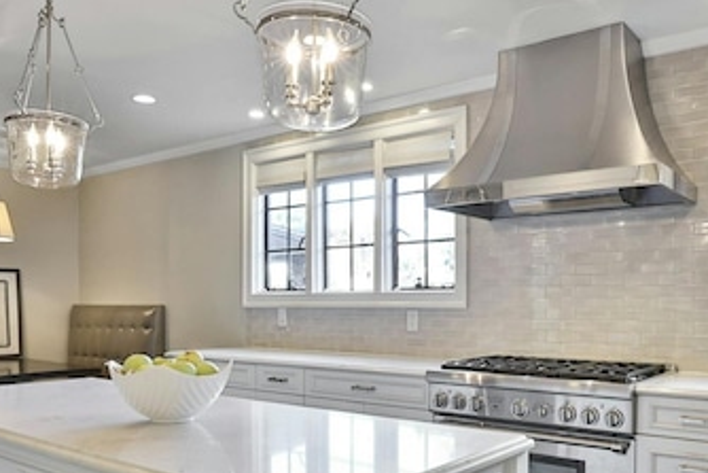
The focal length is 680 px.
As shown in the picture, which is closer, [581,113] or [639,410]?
[639,410]

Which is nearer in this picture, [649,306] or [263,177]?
[649,306]

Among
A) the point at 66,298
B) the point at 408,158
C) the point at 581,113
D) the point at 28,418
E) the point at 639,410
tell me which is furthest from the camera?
the point at 66,298

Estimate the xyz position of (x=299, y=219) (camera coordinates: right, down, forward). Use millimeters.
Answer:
(-359, -103, 4913)

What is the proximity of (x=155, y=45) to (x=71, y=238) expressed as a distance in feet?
12.0

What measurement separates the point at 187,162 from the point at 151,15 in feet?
8.29

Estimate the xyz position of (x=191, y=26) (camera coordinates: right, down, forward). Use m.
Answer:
(-0.70, -0.92, 3.29)

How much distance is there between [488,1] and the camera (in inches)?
113

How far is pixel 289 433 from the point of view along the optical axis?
5.62ft

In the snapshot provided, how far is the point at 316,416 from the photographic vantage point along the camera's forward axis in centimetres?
192

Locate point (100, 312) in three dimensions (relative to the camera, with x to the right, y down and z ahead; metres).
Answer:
(-2.15, 0.69, 6.16)

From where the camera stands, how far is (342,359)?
12.8ft

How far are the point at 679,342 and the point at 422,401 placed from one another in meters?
1.25

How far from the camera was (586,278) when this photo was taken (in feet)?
10.9

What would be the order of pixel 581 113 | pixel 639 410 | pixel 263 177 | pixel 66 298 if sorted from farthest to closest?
pixel 66 298
pixel 263 177
pixel 581 113
pixel 639 410

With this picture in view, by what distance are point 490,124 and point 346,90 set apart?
1.59 metres

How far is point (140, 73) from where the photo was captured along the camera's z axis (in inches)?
155

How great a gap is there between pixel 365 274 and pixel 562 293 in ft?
4.72

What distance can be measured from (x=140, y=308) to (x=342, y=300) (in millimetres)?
2147

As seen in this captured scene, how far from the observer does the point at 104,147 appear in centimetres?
574

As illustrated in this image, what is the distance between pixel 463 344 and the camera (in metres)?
3.81

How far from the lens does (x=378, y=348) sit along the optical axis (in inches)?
167
